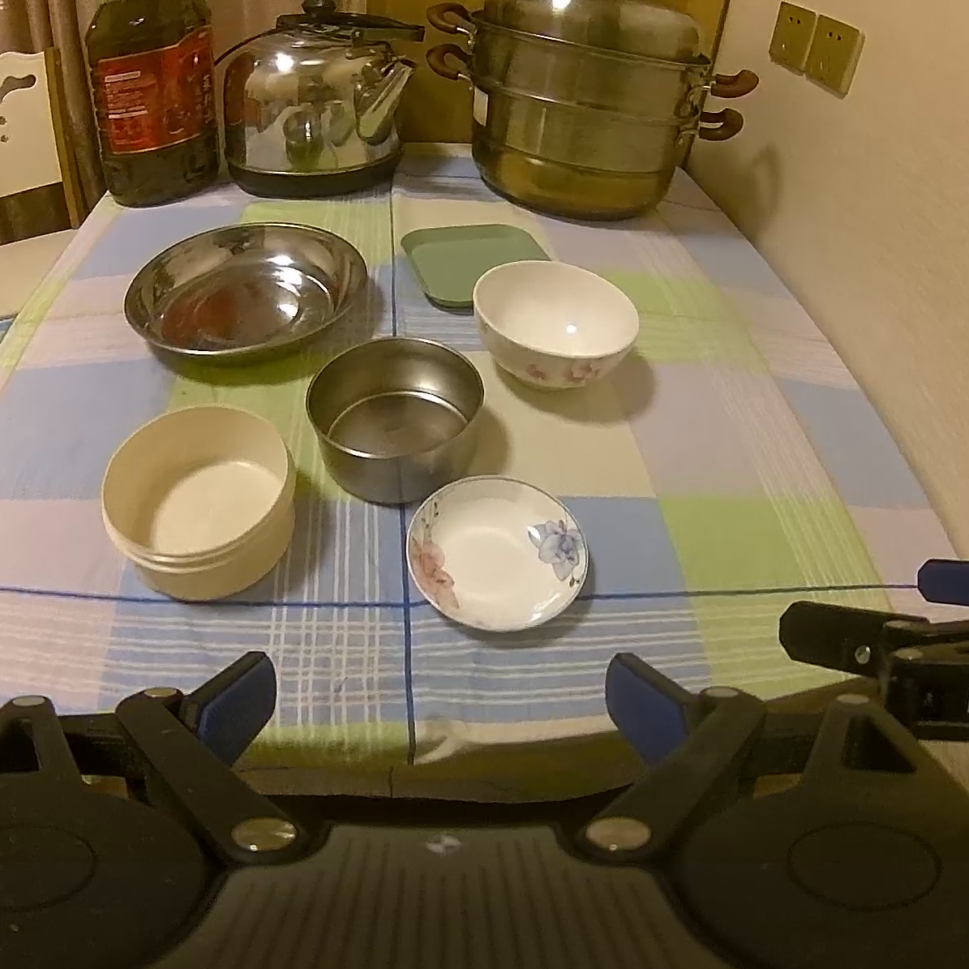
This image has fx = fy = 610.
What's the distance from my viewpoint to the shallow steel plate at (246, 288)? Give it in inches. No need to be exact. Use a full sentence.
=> The distance between the lens and the shallow steel plate at (246, 288) is 20 in.
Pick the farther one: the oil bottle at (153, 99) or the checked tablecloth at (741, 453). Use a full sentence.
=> Seen from the camera, of the oil bottle at (153, 99) and the checked tablecloth at (741, 453) the further one is the oil bottle.
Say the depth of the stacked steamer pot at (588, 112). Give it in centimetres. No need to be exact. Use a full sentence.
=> The stacked steamer pot at (588, 112) sits 52 cm from the camera.
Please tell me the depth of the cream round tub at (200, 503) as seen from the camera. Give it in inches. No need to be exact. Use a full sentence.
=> The cream round tub at (200, 503) appears at a camera distance of 15 in.
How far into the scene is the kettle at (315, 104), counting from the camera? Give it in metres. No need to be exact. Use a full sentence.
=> From where the picture was taken, the kettle at (315, 104) is about 0.56 m away.
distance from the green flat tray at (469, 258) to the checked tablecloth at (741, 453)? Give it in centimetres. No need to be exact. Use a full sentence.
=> As the crow flies, the green flat tray at (469, 258) to the checked tablecloth at (741, 453) is 32 cm.
